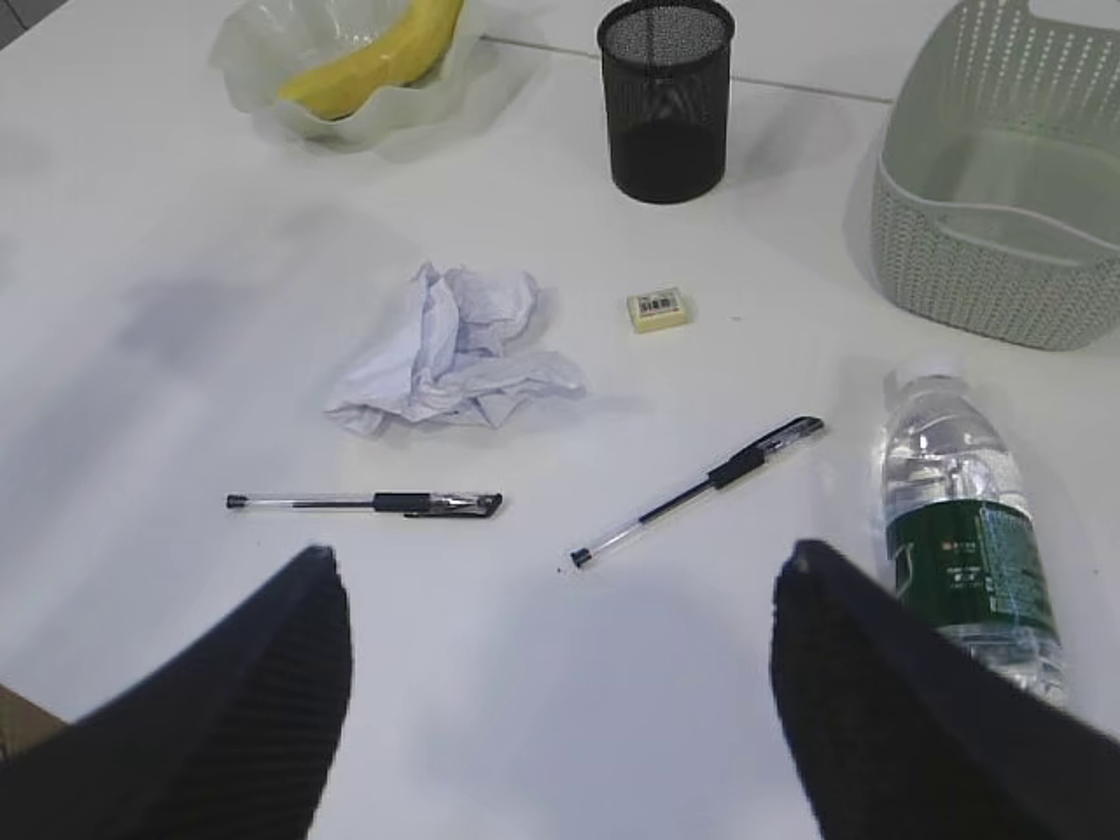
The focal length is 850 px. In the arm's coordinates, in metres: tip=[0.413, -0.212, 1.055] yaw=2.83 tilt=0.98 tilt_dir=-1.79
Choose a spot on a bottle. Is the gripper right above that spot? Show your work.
Bottle: at (963, 546)
Where the gripper would land: (634, 799)
Error right in the picture ≈ 0.141 m
Error up in the picture ≈ 0.084 m
Picture right, in the arm's axes = (cos(yaw), sin(yaw)) = (cos(2.83), sin(2.83)) = (-0.952, 0.307)
Picture up, in the arm's axes = (-sin(yaw), cos(yaw)) = (-0.307, -0.952)
Move = error right · picture right + error up · picture up = 0.141 · (-0.952, 0.307) + 0.084 · (-0.307, -0.952) = (-0.160, -0.037) m
Target = tip + move = (0.413, -0.212) + (-0.160, -0.037) = (0.253, -0.249) m
Distance to move = √((-0.160)² + (-0.037)²) = 0.164 m
Lined up (within 0.02 m)? 0.164 ≥ 0.02, so no
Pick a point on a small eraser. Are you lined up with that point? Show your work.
Small eraser: at (655, 310)
Where the gripper would land: (634, 799)
Error right in the picture ≈ 0.028 m
Error up in the picture ≈ 0.264 m
Picture right, in the arm's axes = (cos(yaw), sin(yaw)) = (cos(2.83), sin(2.83)) = (-0.952, 0.307)
Picture up, in the arm's axes = (-sin(yaw), cos(yaw)) = (-0.307, -0.952)
Move = error right · picture right + error up · picture up = 0.028 · (-0.952, 0.307) + 0.264 · (-0.307, -0.952) = (-0.108, -0.243) m
Target = tip + move = (0.413, -0.212) + (-0.108, -0.243) = (0.305, -0.455) m
Distance to move = √((-0.108)² + (-0.243)²) = 0.266 m
Lined up (within 0.02 m)? 0.266 ≥ 0.02, so no
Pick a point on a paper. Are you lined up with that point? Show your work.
Paper: at (441, 368)
Where the gripper would land: (634, 799)
Error right in the picture ≈ -0.088 m
Error up in the picture ≈ 0.204 m
Picture right, in the arm's axes = (cos(yaw), sin(yaw)) = (cos(2.83), sin(2.83)) = (-0.952, 0.307)
Picture up, in the arm's axes = (-sin(yaw), cos(yaw)) = (-0.307, -0.952)
Move = error right · picture right + error up · picture up = -0.088 · (-0.952, 0.307) + 0.204 · (-0.307, -0.952) = (0.021, -0.221) m
Target = tip + move = (0.413, -0.212) + (0.021, -0.221) = (0.434, -0.433) m
Distance to move = √(0.021² + (-0.221)²) = 0.222 m
Lined up (within 0.02 m)? 0.222 ≥ 0.02, so no
